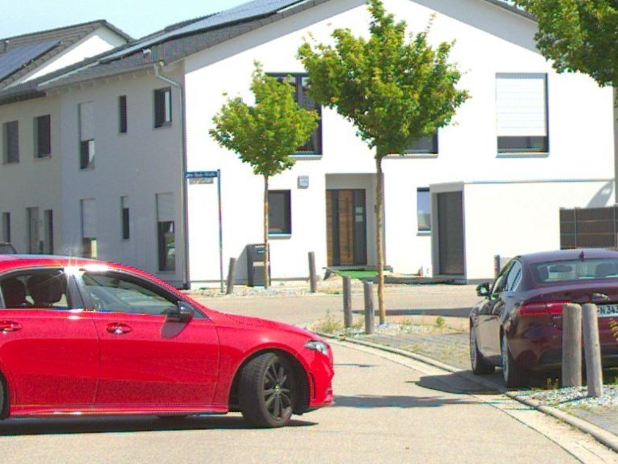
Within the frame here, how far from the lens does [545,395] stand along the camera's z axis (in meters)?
27.2

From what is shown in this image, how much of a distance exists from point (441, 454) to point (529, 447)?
3.89 feet

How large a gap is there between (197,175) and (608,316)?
157ft

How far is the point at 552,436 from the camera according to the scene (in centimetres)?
2157

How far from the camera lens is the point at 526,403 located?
26.4 meters

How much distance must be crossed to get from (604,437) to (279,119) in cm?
4262

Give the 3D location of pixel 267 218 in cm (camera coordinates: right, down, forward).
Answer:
(-111, -35, 7216)

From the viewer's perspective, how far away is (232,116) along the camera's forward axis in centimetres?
7185

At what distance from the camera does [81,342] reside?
21458 mm

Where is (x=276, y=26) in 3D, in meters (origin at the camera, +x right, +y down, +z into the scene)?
(-0.85, -5.37, 72.13)

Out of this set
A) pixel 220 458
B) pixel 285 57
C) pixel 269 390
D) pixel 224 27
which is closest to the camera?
pixel 220 458

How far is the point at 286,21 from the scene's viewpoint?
72.1 meters

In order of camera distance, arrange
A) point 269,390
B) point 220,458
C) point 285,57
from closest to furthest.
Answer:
point 220,458 < point 269,390 < point 285,57

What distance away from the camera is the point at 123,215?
79.0 m

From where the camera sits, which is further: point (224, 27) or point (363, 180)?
point (224, 27)

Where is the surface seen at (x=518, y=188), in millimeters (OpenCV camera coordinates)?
(5286, -1085, 69053)

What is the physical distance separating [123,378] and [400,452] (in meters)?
2.86

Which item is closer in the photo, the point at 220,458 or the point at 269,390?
the point at 220,458

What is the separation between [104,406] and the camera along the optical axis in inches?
849

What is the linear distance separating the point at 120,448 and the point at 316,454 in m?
1.54

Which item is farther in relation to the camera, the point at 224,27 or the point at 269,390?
the point at 224,27

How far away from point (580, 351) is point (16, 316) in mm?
8504

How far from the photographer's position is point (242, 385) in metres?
22.2
